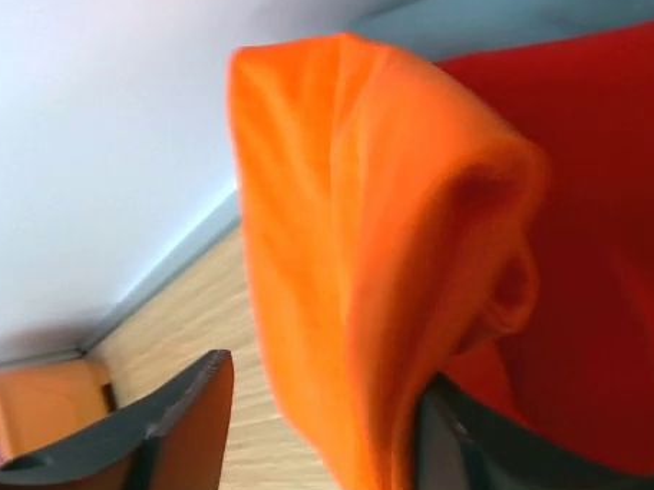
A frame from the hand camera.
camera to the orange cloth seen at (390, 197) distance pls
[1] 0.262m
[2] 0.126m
2
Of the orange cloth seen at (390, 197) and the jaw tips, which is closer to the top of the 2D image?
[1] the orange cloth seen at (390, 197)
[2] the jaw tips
1
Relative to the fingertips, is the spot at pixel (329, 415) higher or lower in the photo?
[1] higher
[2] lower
2
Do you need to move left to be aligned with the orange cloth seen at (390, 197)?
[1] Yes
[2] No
2
